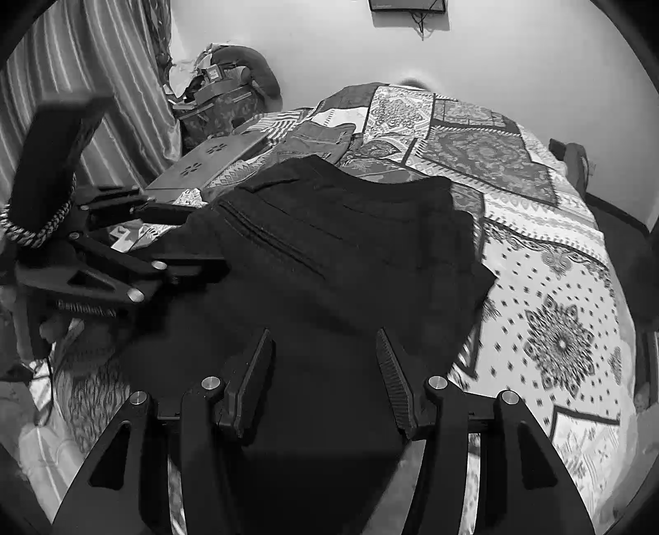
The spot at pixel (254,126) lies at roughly 0.929 m from the camera.
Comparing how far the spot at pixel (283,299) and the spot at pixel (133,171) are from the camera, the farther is the spot at pixel (133,171).
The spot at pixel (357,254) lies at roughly 0.152 m from the camera.
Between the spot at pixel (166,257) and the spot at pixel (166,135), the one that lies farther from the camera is the spot at pixel (166,135).
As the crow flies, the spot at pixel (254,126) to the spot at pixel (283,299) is 1.051 m.
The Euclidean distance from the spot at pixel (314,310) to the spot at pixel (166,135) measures 1.818 m.
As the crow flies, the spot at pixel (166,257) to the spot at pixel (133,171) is 1.632 m.
